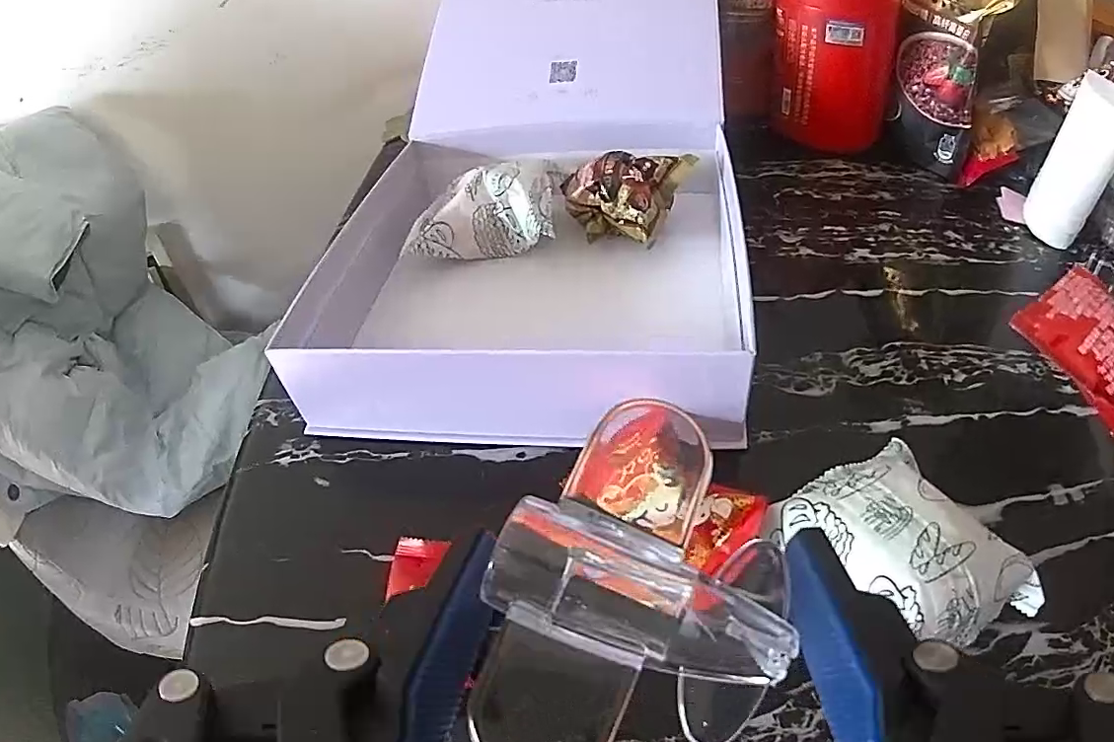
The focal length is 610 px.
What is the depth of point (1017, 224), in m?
0.405
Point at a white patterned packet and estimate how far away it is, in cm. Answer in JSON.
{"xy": [494, 211], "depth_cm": 35.1}
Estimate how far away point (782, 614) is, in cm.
10.9
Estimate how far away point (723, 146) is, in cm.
36.4
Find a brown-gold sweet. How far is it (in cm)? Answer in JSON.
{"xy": [621, 193], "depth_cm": 34.1}
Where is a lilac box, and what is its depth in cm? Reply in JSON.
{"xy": [576, 20], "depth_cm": 39.9}
